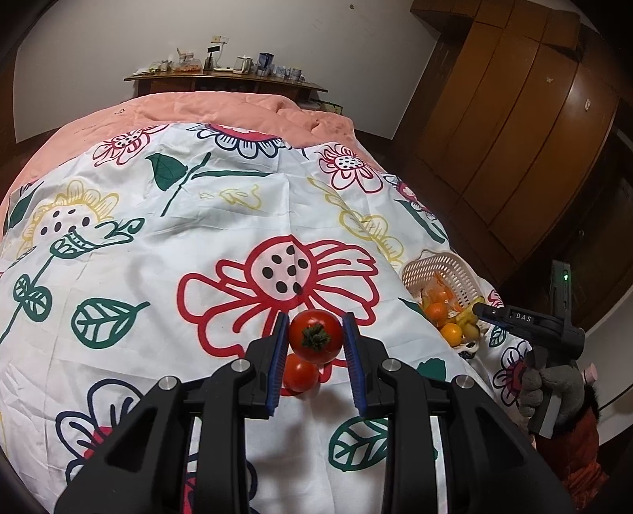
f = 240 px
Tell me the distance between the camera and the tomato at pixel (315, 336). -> It's 11.0 centimetres away.
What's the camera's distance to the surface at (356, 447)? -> Estimated at 13.3 centimetres.
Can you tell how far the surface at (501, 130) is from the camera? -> Close to 124.7 centimetres.
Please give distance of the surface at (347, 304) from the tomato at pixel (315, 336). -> Around 12.3 centimetres.
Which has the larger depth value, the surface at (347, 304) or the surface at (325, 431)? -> It would be the surface at (347, 304).
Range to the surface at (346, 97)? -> Its depth is about 258.2 centimetres.
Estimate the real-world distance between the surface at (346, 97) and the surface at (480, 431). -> I'd say 332.0 centimetres.
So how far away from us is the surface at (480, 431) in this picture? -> 4.3 centimetres from the camera.
